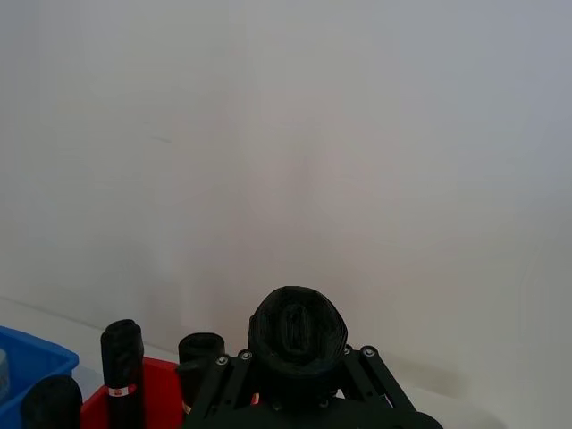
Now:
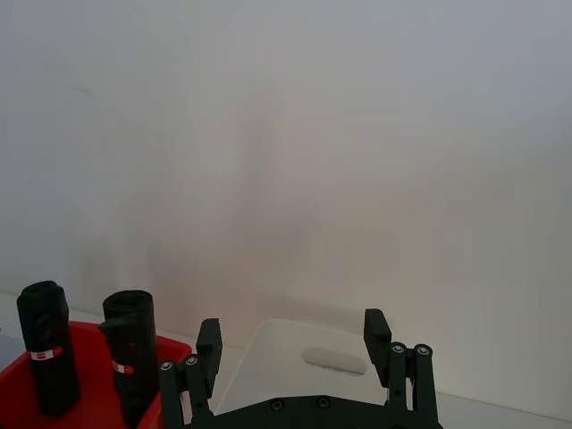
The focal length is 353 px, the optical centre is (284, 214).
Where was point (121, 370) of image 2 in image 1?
[189, 412]
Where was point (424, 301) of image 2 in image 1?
[504, 357]
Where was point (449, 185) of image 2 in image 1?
[531, 234]
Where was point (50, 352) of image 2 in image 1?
[126, 389]
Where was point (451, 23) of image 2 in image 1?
[532, 71]
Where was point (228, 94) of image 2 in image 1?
[299, 142]
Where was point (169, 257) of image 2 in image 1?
[233, 297]
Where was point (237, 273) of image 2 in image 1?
hidden
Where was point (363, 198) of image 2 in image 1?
[435, 246]
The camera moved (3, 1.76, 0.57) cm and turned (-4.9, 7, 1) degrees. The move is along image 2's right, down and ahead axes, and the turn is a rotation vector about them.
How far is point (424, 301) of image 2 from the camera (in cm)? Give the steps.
In image 1: (504, 357)
Lens distortion: small
Corrected for the turn = (504, 357) rotated by (4.9, -7, -1) degrees = (445, 312)
Disparity in x = 445 - 424 = 21 px
Pixels from centre = 445 - 284 = 161 px
Depth = (focal length * move right - pixels from centre * move ahead) / disparity = (353 * 3 - 161 * 0.57) / 21 = (1059 - 91.77) / 21 = 967.23 / 21 = 46.1 cm
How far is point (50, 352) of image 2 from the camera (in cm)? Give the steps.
In image 1: (126, 389)
Lens distortion: small
Corrected for the turn = (126, 389) rotated by (4.9, -7, -1) degrees = (82, 366)
Disparity in x = 82 - 50 = 32 px
Pixels from centre = 82 - 284 = -202 px
Depth = (focal length * move right - pixels from centre * move ahead) / disparity = (353 * 3 - (-202) * 0.57) / 32 = (1059 - (-115.14)) / 32 = 1174.14 / 32 = 36.7 cm
